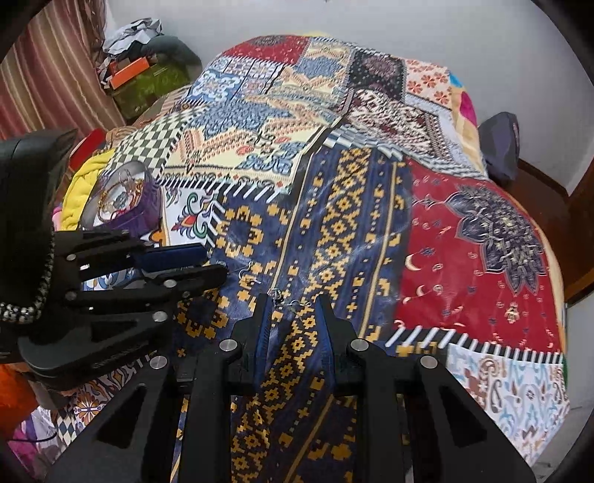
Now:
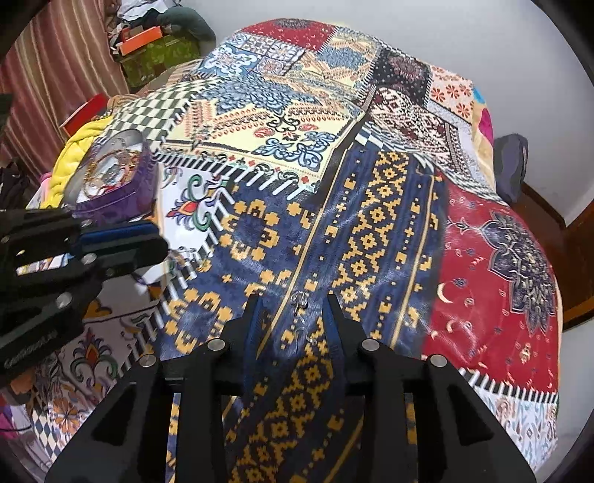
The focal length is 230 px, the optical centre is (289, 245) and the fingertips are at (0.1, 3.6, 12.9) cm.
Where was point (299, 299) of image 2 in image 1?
[284, 284]
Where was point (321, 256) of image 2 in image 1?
[299, 245]
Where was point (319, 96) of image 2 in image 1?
[295, 109]
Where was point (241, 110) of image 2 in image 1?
[224, 133]
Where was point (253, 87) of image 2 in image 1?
[233, 111]
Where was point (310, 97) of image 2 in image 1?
[285, 112]
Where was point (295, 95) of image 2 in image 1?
[271, 112]
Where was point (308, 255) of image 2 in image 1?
[288, 245]
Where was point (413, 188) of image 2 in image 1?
[375, 176]
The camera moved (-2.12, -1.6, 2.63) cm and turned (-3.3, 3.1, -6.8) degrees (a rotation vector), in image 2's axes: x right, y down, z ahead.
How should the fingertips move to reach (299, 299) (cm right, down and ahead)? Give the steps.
Same point in image 1: (284, 284)
Lens distortion: small
With the camera's turn undone = (284, 284) rotated by (3.3, -3.1, 6.8) degrees = (268, 269)
Disparity in x = 268 - 299 = -31 px
Pixels from centre = 268 - 289 = -21 px
Depth = (focal length * move right - pixels from centre * move ahead) / disparity = (230 * (-2.12) - (-21) * 2.63) / (-31) = (-487.6 - (-55.23)) / (-31) = -432.37 / (-31) = 13.9 cm
Right of the camera = (x - centre x) * depth / focal length = (299 - 289) * 13.9 / 230 = 0.6 cm
Down from the camera = (y - centre y) * depth / focal length = (299 - 245) * 13.9 / 230 = 3.3 cm
From the fingertips = (right, down, depth) - fingertips = (0.6, 3.3, 13.9) - (0.1, 3.6, 12.9) = (0.5, -0.3, 1.0) cm
Between the fingers? maybe
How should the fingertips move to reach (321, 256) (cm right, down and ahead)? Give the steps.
Same point in image 1: (299, 245)
Lens distortion: small
With the camera's turn undone = (299, 245) rotated by (3.3, -3.1, 6.8) degrees = (287, 232)
Disparity in x = 287 - 321 = -34 px
Pixels from centre = 287 - 289 = -2 px
Depth = (focal length * move right - pixels from centre * move ahead) / disparity = (230 * (-2.12) - (-2) * 2.63) / (-34) = (-487.6 - (-5.26)) / (-34) = -482.34 / (-34) = 14.2 cm
Right of the camera = (x - centre x) * depth / focal length = (321 - 289) * 14.2 / 230 = 2.0 cm
Down from the camera = (y - centre y) * depth / focal length = (256 - 245) * 14.2 / 230 = 0.7 cm
From the fingertips = (right, down, depth) - fingertips = (2.0, 0.7, 14.2) - (0.1, 3.6, 12.9) = (1.9, -2.9, 1.3) cm
Between the fingers? no
